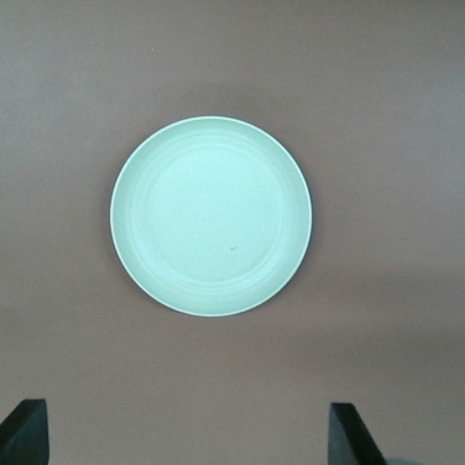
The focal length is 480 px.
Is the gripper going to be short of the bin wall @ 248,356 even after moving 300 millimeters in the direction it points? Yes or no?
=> I don't see any bin wall in this image.
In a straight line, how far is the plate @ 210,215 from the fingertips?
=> Distance is 402 millimeters.
